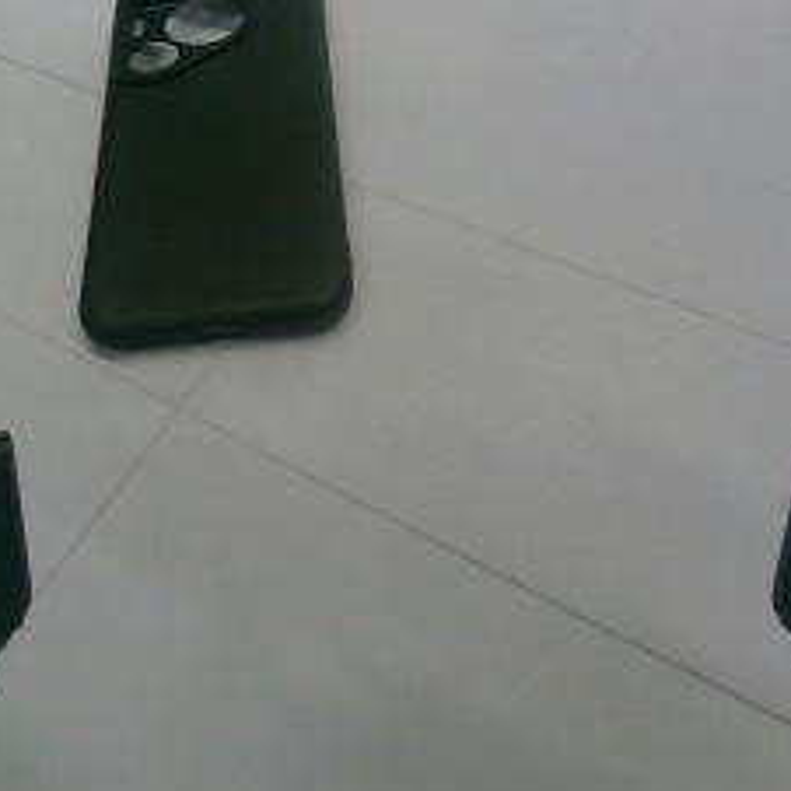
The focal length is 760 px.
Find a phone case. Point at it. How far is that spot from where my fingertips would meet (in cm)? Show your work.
Where the fingertips would meet: pixel (387, 477), depth ≈ 11.2 cm
Phone case: pixel (218, 243), depth ≈ 22.1 cm
Forward = object depth - fingertip depth = 22.1 - 11.2 = 10.9 cm
Right of the fingertips ≈ -4.0 cm
Down from the fingertips ≈ -6.0 cm
Straight-line distance = √(forward² + right² + down²) = √(10.9² + (-4.0)² + (-6.0)²) = 13.1 cm
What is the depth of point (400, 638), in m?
0.173
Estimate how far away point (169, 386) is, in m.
0.212
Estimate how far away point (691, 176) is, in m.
0.229
